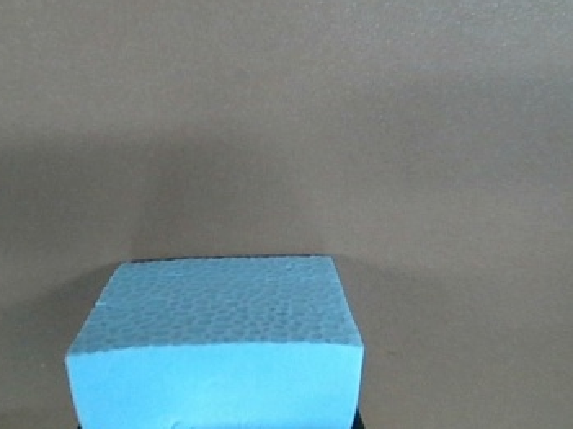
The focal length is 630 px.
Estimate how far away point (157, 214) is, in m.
0.182
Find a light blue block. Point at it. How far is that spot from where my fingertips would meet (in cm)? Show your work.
Where the fingertips would meet: pixel (224, 421), depth ≈ 16.4 cm
Light blue block: pixel (214, 369), depth ≈ 12.5 cm
Forward = object depth − fingertip depth = 12.5 − 16.4 = -3.9 cm
Right of the fingertips ≈ 0.1 cm
Down from the fingertips ≈ -2.5 cm
Straight-line distance = √(forward² + right² + down²) = √((-3.9)² + 0.1² + (-2.5)²) = 4.6 cm
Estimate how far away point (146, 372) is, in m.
0.123
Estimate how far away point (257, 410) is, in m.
0.128
